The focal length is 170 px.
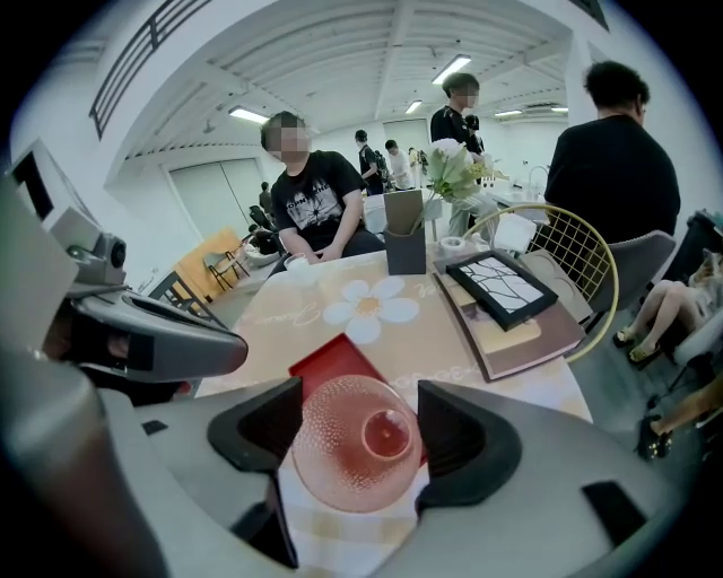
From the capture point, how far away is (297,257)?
0.39 metres

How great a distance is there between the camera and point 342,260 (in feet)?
1.59

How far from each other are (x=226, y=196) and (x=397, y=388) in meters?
4.78

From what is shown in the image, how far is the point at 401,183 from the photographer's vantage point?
8.085ft

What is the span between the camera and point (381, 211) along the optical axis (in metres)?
1.65

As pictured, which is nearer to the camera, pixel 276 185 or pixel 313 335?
pixel 313 335

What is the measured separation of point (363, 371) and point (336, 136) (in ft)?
18.02

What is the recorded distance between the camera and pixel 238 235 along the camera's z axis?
3.37m

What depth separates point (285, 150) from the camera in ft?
1.90

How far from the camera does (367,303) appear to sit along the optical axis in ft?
1.07

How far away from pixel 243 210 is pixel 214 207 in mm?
944

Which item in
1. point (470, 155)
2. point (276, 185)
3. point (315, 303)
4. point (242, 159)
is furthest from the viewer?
point (242, 159)

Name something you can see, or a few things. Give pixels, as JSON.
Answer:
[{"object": "pink cup", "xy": [351, 445]}]

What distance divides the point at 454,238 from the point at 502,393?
0.35 m

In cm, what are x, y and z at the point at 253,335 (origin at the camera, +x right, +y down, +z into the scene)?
(-23.3, 9.0, 32.4)

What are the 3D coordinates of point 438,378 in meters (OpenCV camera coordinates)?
(0.094, 0.105, 0.188)

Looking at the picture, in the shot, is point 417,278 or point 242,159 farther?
point 242,159

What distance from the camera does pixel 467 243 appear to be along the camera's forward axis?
36.8 centimetres
